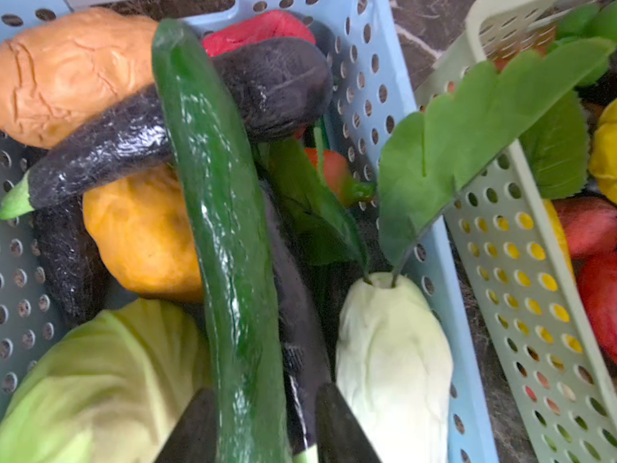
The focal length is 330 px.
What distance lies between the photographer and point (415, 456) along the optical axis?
148mm

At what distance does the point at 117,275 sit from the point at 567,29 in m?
0.28

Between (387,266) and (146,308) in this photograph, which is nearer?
(146,308)

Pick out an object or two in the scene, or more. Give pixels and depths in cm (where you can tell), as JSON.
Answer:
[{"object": "green basket", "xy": [508, 230], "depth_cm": 19.1}, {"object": "cabbage", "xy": [92, 397], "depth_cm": 10.9}, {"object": "long green cucumber", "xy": [224, 230]}]

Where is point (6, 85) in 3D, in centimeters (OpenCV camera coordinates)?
(-12.4, -5.6, 11.6)

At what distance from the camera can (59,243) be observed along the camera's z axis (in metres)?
0.16

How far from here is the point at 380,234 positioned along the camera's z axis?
15.2cm

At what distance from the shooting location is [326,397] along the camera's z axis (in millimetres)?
88

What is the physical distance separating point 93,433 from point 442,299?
145mm

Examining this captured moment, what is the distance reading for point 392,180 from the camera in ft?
0.48

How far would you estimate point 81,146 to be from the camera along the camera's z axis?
127 millimetres

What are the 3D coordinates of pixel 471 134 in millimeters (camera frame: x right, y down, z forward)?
(60, -34, 130)

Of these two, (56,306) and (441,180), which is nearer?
(441,180)

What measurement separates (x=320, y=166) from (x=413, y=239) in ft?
0.19

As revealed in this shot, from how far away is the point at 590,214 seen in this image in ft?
0.72

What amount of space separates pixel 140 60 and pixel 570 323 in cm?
23.2

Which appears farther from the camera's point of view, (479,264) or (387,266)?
(479,264)

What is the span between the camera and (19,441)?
4.12 inches
